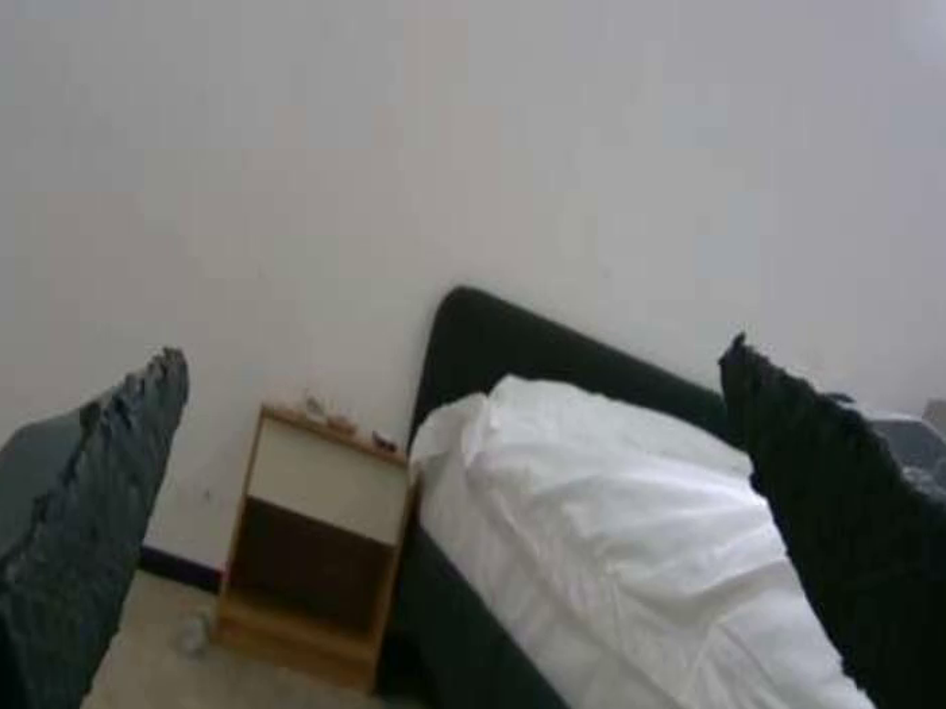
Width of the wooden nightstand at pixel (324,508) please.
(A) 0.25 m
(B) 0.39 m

(B) 0.39 m

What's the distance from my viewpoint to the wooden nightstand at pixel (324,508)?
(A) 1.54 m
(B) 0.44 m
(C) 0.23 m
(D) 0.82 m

(A) 1.54 m

